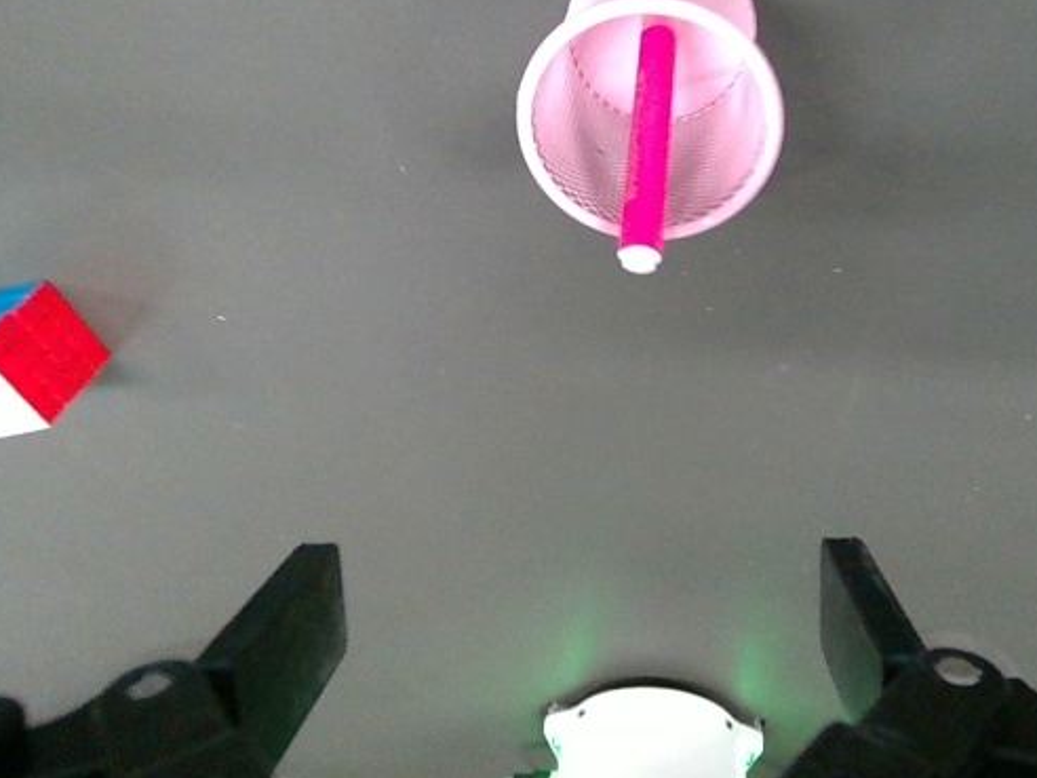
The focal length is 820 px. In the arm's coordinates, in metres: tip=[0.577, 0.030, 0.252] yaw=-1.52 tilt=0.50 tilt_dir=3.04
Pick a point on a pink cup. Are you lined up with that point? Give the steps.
Pink cup: at (584, 108)
Going straight down, the gripper lands at: (637, 235)
Offset right in the image ≈ -0.028 m
Offset up in the image ≈ 0.011 m
Image right, in the arm's axes = (cos(yaw), sin(yaw)) = (cos(-1.52), sin(-1.52)) = (0.051, -0.999)
Image up, in the arm's axes = (-sin(yaw), cos(yaw)) = (0.999, 0.051)
Move = offset right × image right + offset up × image up = -0.028 × (0.051, -0.999) + 0.011 × (0.999, 0.051) = (0.010, 0.029) m
Goal = tip + move = (0.577, 0.030) + (0.010, 0.029) = (0.587, 0.059) m
Length of the move = √(0.010² + 0.029²) = 0.031 m
Lined up (within 0.02 m)? 0.031 ≥ 0.02, so no
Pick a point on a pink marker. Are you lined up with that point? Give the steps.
Pink marker: at (652, 123)
Going straight down, the gripper lands at: (637, 235)
Offset right in the image ≈ 0.003 m
Offset up in the image ≈ 0.028 m
Image right, in the arm's axes = (cos(yaw), sin(yaw)) = (cos(-1.52), sin(-1.52)) = (0.051, -0.999)
Image up, in the arm's axes = (-sin(yaw), cos(yaw)) = (0.999, 0.051)
Move = offset right × image right + offset up × image up = 0.003 × (0.051, -0.999) + 0.028 × (0.999, 0.051) = (0.028, -0.002) m
Goal = tip + move = (0.577, 0.030) + (0.028, -0.002) = (0.605, 0.028) m
Length of the move = √(0.028² + (-0.002)²) = 0.028 m
Lined up (within 0.02 m)? 0.028 ≥ 0.02, so no
